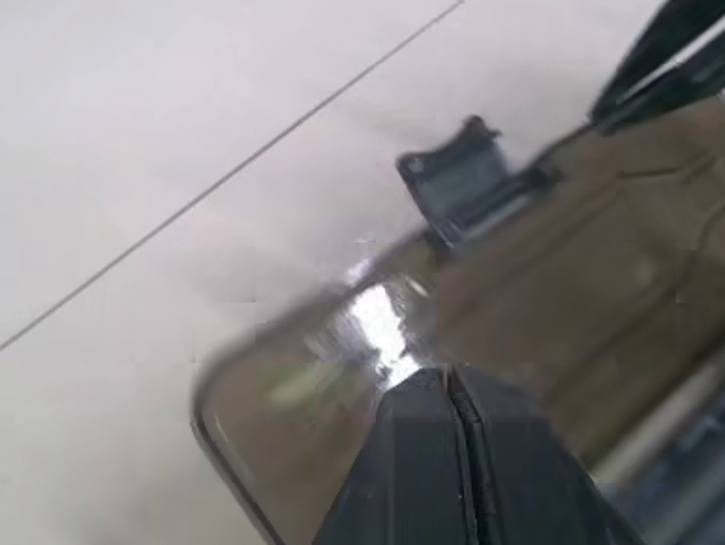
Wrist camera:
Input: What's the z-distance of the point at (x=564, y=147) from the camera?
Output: 22.6 cm
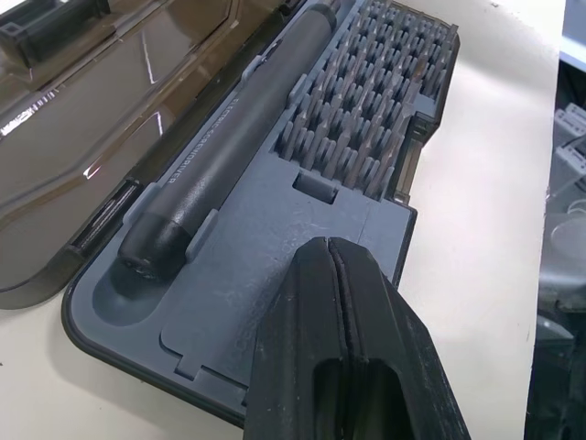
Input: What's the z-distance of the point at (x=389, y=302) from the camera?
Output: 6.7 cm
